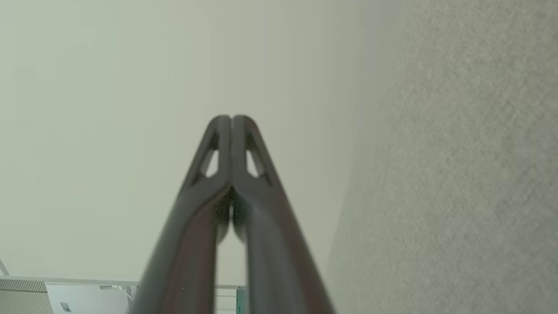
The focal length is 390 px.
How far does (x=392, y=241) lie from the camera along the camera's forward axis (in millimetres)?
362

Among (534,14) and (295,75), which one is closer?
(534,14)

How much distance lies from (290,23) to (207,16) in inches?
5.94

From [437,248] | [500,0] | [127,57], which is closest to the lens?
[500,0]

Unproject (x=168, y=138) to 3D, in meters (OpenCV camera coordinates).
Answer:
(-0.252, -0.042, 0.855)

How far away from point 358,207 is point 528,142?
0.293m

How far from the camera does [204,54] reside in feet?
2.336

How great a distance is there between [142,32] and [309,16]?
0.309m

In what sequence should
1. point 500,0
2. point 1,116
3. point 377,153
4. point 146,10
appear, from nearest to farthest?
point 500,0 < point 377,153 < point 146,10 < point 1,116

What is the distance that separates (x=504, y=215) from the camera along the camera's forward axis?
0.690 ft

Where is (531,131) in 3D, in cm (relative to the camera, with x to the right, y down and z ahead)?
(11.6, -1.3, 18.8)

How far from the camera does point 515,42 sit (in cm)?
19.5

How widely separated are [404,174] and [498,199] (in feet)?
0.396

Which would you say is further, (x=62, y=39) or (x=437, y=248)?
(x=62, y=39)

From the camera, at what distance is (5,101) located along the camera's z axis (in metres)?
0.749

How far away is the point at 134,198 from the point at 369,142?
0.749m

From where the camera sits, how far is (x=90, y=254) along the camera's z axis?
1148mm

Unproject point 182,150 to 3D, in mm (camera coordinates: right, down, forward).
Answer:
(-225, -16, 882)

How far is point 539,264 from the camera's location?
190mm

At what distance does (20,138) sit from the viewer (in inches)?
32.48

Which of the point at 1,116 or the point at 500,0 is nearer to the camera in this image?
the point at 500,0

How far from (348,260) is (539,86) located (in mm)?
376

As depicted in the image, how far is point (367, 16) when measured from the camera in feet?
2.253
